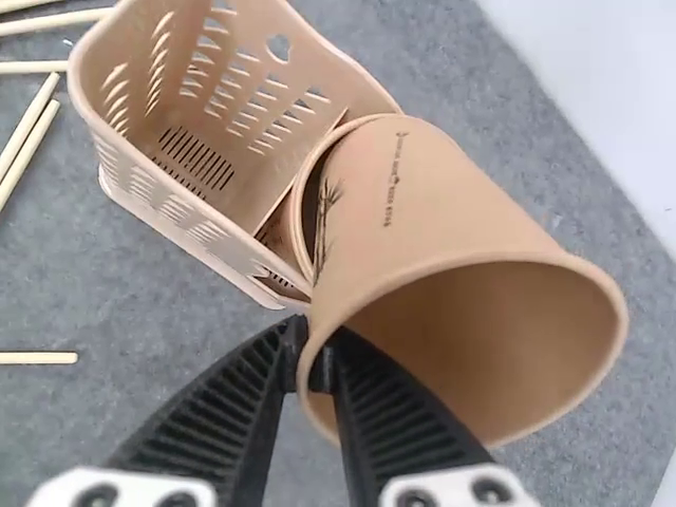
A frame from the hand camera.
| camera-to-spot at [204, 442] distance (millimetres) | 86 |
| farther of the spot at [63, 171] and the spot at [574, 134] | spot at [574, 134] |
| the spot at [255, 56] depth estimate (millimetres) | 203 |
